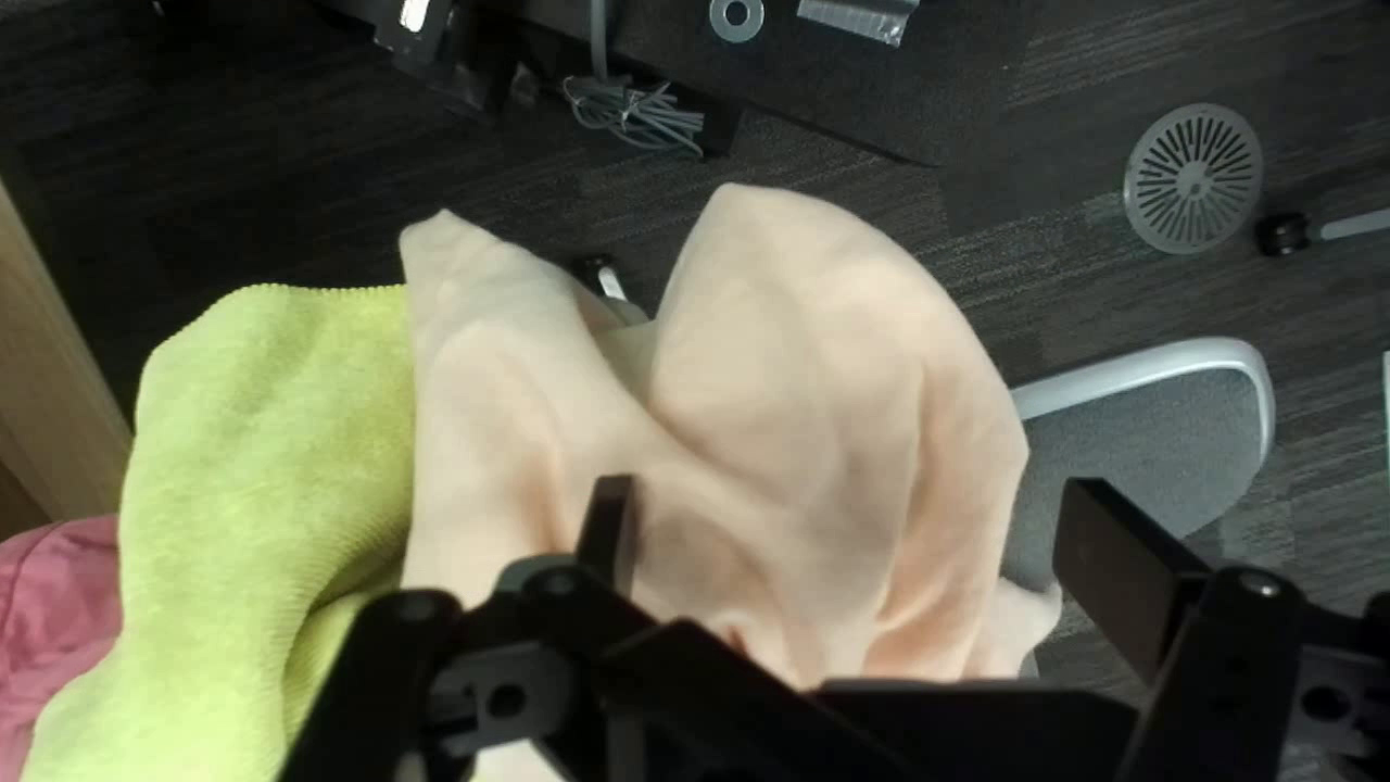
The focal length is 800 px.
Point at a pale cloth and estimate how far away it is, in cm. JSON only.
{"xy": [798, 408], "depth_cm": 17.6}
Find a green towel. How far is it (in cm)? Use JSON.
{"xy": [267, 479], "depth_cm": 20.8}
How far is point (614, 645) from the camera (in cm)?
9.5
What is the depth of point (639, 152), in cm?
120.9
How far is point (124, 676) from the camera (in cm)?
17.9
